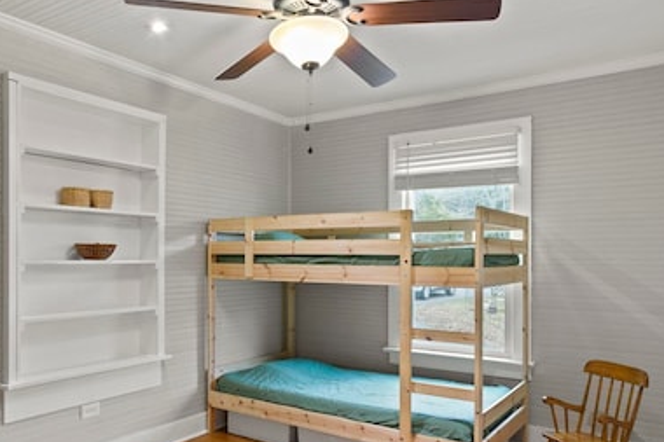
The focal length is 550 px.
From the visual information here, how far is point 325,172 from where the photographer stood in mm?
5055

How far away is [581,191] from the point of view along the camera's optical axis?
394 cm

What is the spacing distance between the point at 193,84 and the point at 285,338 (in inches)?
93.7

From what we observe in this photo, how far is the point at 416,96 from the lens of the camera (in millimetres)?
4555

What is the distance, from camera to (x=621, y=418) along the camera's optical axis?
3691mm

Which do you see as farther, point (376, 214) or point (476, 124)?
point (476, 124)

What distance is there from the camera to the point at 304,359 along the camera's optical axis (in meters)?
4.90

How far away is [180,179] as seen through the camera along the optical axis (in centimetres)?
408

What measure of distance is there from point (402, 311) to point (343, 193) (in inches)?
68.2

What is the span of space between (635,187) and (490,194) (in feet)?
3.09

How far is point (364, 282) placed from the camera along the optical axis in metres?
3.59

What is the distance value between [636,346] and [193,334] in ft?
10.1

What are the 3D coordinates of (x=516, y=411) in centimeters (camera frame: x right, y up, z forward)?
(124, -129, 375)

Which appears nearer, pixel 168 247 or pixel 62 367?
pixel 62 367

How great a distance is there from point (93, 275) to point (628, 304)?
3517 mm

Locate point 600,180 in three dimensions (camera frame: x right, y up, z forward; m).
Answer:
(1.80, 0.26, 3.88)

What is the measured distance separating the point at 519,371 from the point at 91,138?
11.0ft

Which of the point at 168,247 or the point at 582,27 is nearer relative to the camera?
the point at 582,27

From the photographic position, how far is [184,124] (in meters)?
4.15

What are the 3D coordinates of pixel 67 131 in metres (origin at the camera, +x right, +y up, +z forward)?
(-1.66, 0.56, 3.38)

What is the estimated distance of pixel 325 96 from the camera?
4549mm
